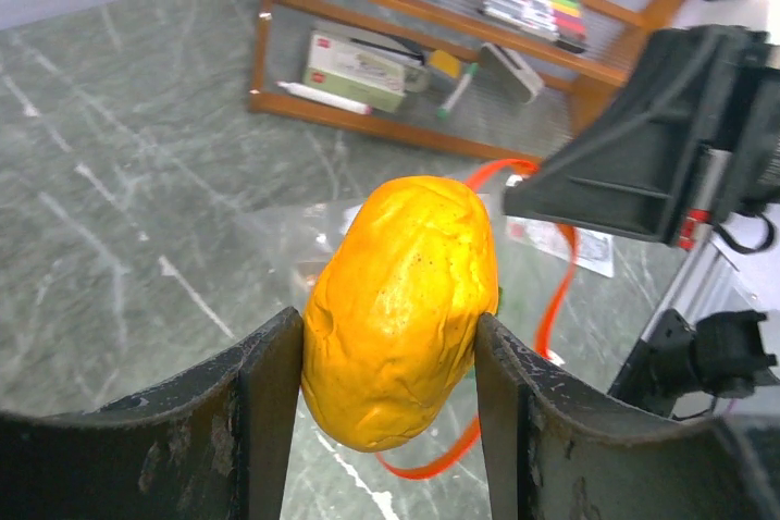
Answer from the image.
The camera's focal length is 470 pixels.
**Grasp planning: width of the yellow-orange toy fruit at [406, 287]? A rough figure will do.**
That'd be about 5 cm.

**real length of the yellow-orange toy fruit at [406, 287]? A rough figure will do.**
Somewhere around 8 cm.

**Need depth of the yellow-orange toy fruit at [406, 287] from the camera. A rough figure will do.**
It's roughly 13 cm from the lens.

